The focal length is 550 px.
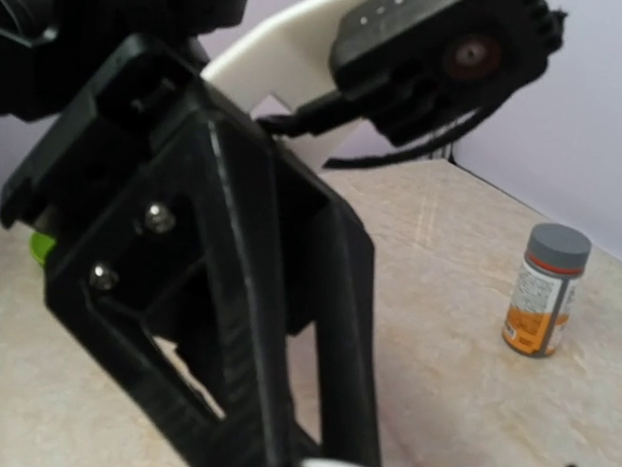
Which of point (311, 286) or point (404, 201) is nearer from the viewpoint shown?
point (311, 286)

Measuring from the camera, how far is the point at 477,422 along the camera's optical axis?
0.389 meters

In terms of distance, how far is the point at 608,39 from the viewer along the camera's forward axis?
0.626m

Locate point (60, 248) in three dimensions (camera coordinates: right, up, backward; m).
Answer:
(-0.063, -0.004, -0.132)

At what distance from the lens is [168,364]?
0.116m

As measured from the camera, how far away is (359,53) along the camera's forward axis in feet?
0.411

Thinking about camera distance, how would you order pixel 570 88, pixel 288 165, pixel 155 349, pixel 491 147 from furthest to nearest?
pixel 491 147 → pixel 570 88 → pixel 288 165 → pixel 155 349

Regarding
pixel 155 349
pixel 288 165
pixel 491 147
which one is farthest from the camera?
pixel 491 147

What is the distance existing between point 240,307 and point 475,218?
0.645 meters

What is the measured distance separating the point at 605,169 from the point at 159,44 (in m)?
0.687

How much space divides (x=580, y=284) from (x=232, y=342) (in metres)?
0.570

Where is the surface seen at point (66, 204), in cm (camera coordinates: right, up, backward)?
(-6.1, 0.7, -13.0)

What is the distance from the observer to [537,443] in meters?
0.370

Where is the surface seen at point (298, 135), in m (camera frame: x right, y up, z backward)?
(-0.004, 0.028, -0.157)

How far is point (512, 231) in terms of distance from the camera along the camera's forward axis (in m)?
0.676

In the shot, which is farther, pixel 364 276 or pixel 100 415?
pixel 100 415

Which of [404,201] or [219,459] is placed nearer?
[219,459]

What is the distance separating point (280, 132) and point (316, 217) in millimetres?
27

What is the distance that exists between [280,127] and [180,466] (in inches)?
10.47

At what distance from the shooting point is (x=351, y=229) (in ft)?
0.503

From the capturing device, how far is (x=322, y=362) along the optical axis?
0.129 m

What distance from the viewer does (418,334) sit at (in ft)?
1.570

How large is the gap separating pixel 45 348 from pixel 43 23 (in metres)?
0.300
